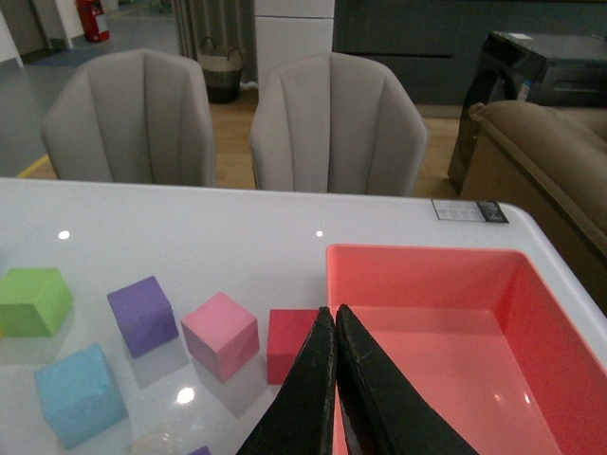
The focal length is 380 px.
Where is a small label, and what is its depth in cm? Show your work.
Location: (456, 210)
Opposite edges: (435, 210), (501, 212)
Apparent size = sqrt((501 - 435)**2 + (212 - 210)**2) = 66 px
Real size ~ 13.2 cm
Depth = focal length * real size / apparent size = 380 * 13.2 / 66 = 76.0 cm
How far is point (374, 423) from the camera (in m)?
0.065
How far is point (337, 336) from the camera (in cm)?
8.6
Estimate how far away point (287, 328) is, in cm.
41.8
